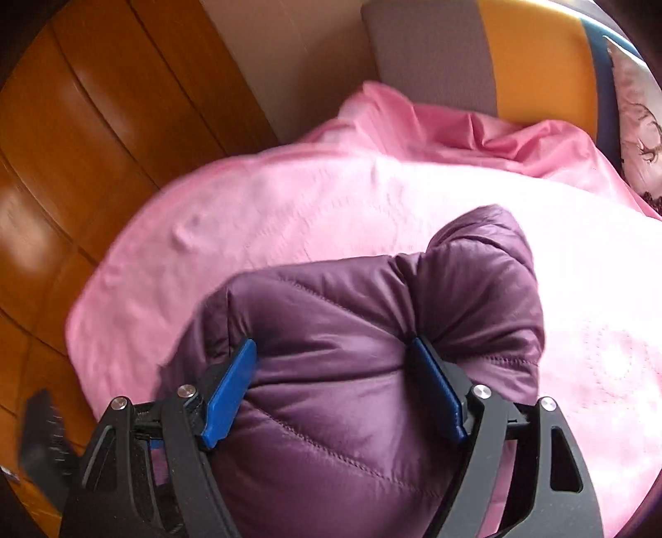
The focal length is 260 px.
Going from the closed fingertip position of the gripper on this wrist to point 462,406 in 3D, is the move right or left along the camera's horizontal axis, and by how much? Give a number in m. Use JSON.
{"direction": "right", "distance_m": 0.040}

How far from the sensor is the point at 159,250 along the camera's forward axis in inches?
15.79

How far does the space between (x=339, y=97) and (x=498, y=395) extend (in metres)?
1.217

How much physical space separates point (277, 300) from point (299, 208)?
20.5cm

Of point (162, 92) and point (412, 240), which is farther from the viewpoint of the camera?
point (162, 92)

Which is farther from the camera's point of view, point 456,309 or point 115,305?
point 115,305

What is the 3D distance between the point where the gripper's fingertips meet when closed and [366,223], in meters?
0.151

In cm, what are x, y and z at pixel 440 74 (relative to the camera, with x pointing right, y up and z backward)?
(31.0, 57.2, -50.5)

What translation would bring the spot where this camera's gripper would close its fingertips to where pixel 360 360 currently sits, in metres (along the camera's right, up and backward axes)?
(0.011, 0.002, 0.028)

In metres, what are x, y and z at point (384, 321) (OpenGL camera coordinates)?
(0.024, -0.020, -0.112)

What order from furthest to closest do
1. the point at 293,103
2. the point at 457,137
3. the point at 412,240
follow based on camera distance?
1. the point at 293,103
2. the point at 457,137
3. the point at 412,240

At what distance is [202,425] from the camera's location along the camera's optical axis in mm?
60

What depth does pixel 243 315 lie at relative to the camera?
118 millimetres

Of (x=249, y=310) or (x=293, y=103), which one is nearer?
(x=249, y=310)

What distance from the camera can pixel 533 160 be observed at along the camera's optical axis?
0.430m

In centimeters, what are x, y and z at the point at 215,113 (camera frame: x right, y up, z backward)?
(-59.5, 83.9, -102.2)

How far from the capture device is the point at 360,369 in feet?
0.328

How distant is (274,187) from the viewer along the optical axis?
352 millimetres

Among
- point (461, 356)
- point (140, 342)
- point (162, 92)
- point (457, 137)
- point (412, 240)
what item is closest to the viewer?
point (461, 356)

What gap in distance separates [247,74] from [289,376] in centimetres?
148.4

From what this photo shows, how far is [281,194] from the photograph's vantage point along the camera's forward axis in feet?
1.090

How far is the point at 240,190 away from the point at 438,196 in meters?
0.303

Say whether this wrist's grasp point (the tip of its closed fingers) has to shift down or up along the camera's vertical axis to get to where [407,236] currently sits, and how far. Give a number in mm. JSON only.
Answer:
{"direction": "up", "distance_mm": 72}

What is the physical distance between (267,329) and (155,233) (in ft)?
1.642

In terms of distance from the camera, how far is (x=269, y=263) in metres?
0.263

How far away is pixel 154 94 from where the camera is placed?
0.713 metres

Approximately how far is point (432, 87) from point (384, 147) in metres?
0.257
